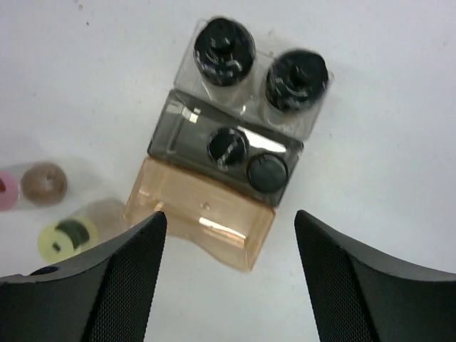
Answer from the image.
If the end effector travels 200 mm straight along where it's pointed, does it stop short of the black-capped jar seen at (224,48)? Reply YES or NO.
NO
